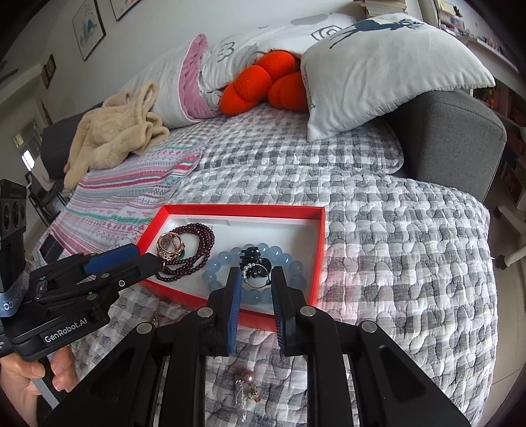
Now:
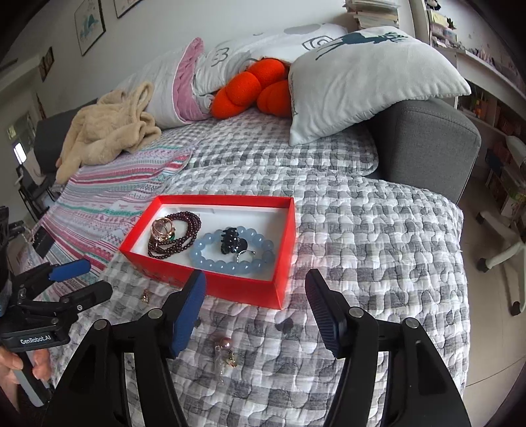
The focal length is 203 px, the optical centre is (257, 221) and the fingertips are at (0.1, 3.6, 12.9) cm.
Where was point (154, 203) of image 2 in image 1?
[159, 214]
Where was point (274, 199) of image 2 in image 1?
[301, 209]
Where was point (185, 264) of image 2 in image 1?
[197, 289]
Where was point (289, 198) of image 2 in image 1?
[319, 207]
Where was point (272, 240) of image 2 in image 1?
[301, 261]
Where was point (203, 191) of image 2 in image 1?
[216, 197]
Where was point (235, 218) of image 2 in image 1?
[255, 232]
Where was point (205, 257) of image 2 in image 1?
[221, 281]
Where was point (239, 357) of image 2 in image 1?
[263, 391]
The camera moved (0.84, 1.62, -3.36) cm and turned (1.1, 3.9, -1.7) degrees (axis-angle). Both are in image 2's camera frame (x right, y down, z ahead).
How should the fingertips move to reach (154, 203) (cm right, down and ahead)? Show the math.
Same point in image 1: (159, 214)
Lens distortion: too large to triangulate
Depth ≈ 24.1 cm
Right of the camera ≈ -13.6 cm
Down from the camera ≈ -2.4 cm
From the fingertips = (right, down, depth) - fingertips = (-13.6, -2.4, 24.1) - (0.1, 3.6, 12.9) = (-13.7, -6.0, 11.2) cm
Between the fingers? no
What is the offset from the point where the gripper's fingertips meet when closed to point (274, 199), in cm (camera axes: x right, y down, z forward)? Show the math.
Same point in image 1: (301, 209)
Lens distortion: small
Corrected for the turn = (301, 209) rotated by (-1.1, -3.9, 1.7) degrees = (287, 214)
Shift in y = 214 - 199 = 15 px
Pixels from centre = 214 - 221 = -7 px
Depth = (focal length * move down - pixels from centre * move ahead) / shift = (203 * 1.62 - (-7) * (-3.36)) / 15 = (328.86 - 23.52) / 15 = 305.34 / 15 = 20.4 cm
Right of the camera = (x - centre x) * depth / focal length = (274 - 257) * 20.4 / 203 = 1.7 cm
Down from the camera = (y - centre y) * depth / focal length = (199 - 221) * 20.4 / 203 = -2.2 cm
From the fingertips = (right, down, depth) - fingertips = (1.7, -2.2, 20.4) - (0.1, 3.6, 12.9) = (1.6, -5.8, 7.5) cm
Between the fingers? no
